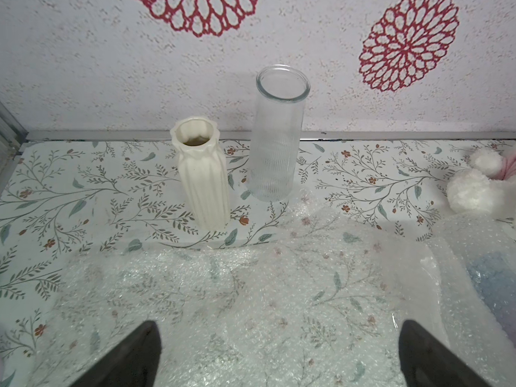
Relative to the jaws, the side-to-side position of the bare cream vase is 0.09 m left.
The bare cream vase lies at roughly 0.29 m from the camera.
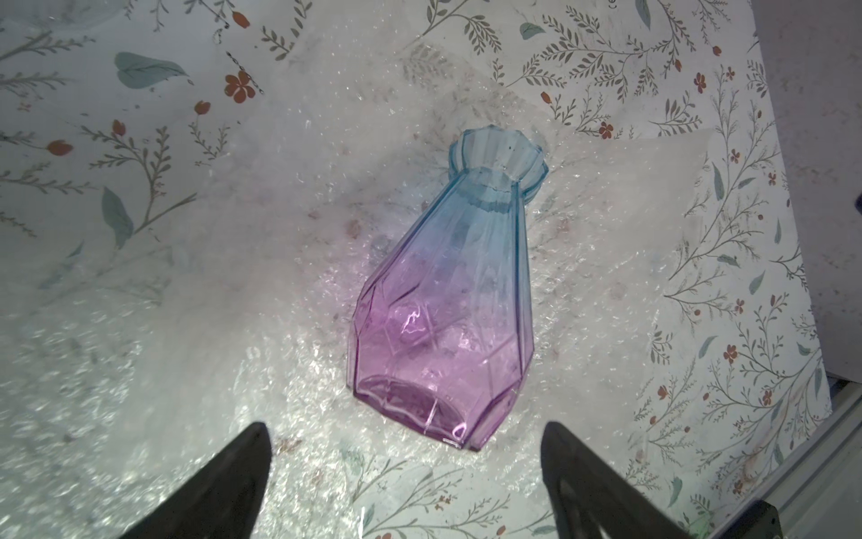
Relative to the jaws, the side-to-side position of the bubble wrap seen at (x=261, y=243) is 0.09 m left.
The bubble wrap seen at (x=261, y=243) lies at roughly 0.18 m from the camera.
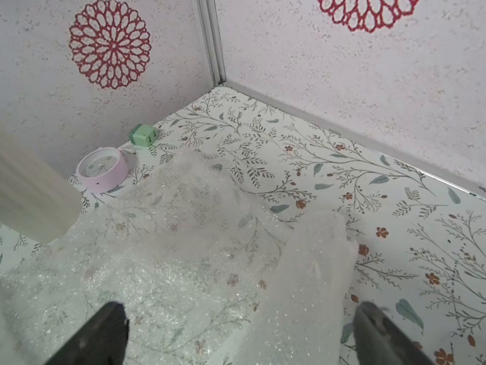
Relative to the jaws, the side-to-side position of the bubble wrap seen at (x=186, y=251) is 0.08 m left.
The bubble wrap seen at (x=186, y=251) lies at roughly 0.43 m from the camera.
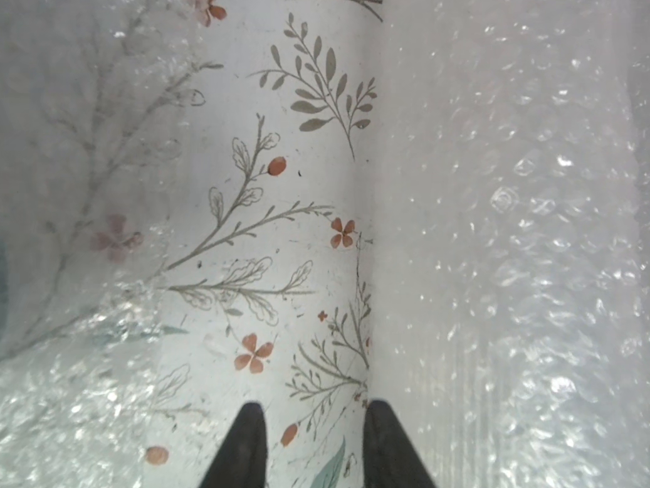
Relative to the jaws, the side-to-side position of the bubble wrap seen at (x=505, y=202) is 0.05 m right.
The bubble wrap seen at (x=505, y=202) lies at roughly 0.11 m from the camera.
